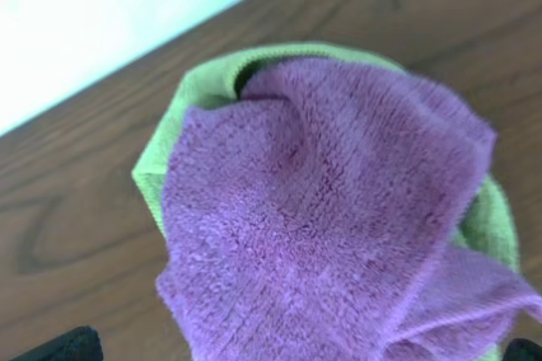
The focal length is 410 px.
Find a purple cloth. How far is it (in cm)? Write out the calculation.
Pixel: (322, 291)
Edge pixels: (160, 294), (485, 172)
Size in the image = sqrt((485 - 160)^2 + (294 - 172)^2) = 347 px
Physical size ≈ 16.3 cm
Depth = focal length * physical size / size in the image = 410 * 16.3 / 347 = 19.3 cm
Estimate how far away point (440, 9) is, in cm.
24.9
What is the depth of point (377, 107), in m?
0.190
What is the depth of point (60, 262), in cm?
26.3
